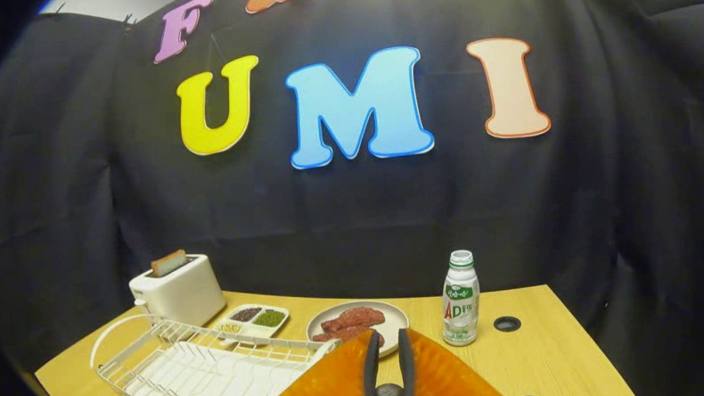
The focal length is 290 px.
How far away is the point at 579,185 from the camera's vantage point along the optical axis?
53.9 centimetres

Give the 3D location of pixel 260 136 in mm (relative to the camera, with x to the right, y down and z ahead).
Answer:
(-241, -183, 726)

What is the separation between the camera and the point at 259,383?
0.365 meters

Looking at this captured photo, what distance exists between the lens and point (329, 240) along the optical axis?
0.714 metres

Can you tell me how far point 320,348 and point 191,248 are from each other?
0.647m

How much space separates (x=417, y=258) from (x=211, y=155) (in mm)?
646

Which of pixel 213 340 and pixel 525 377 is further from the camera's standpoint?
pixel 213 340

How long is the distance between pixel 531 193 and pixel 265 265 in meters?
0.717

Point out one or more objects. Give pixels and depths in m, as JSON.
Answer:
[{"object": "orange plate", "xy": [437, 378], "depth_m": 0.085}]

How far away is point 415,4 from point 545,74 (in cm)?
38.3

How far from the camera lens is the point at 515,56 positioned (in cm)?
53.8

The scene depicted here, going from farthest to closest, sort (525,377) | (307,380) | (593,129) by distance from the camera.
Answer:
(593,129), (525,377), (307,380)

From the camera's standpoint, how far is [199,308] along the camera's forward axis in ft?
1.911

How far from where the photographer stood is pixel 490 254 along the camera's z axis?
612 millimetres

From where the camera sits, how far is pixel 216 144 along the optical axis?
758mm

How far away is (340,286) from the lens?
2.367 feet

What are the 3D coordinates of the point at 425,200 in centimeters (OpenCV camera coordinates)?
(16.3, 0.5, 63.5)

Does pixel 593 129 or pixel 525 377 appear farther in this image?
pixel 593 129
